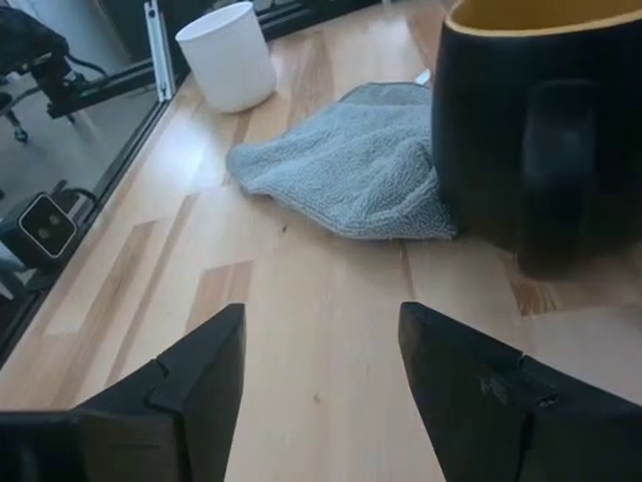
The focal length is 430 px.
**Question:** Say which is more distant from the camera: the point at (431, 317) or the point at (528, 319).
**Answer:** The point at (528, 319)

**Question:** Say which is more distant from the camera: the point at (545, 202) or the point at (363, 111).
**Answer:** The point at (363, 111)

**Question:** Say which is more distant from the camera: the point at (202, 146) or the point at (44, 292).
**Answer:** The point at (202, 146)

